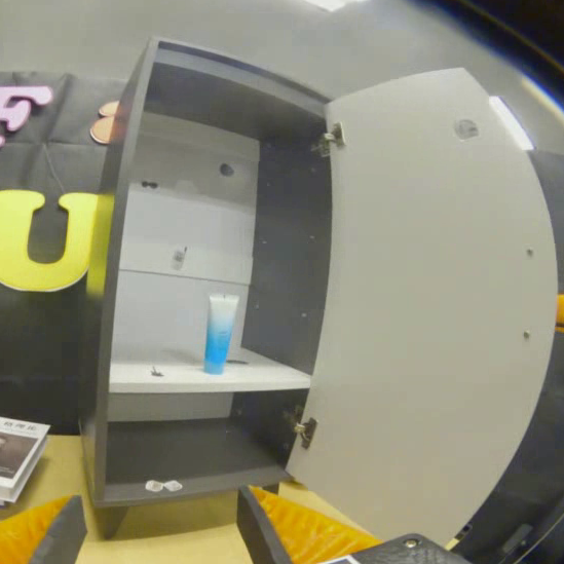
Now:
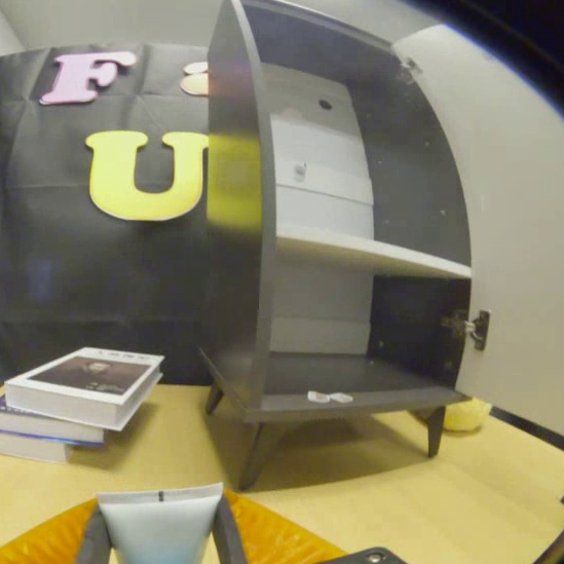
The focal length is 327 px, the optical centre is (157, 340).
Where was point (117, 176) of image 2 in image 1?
[11, 242]
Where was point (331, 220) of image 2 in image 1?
[200, 307]
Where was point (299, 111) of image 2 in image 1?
[192, 181]
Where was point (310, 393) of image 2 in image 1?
[148, 482]
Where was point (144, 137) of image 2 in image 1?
[41, 198]
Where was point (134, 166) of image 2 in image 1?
[28, 232]
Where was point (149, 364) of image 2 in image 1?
[36, 436]
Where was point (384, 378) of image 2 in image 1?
[228, 456]
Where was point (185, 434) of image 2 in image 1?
[70, 487]
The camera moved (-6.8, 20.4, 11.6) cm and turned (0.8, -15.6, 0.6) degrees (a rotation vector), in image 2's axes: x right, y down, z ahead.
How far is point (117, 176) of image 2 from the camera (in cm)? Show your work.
In image 1: (11, 242)
Lens distortion: too large to triangulate
Depth by eye ≈ 76.5 cm
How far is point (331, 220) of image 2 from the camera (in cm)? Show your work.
In image 1: (200, 307)
Lens distortion: too large to triangulate
Depth by eye ≈ 60.5 cm
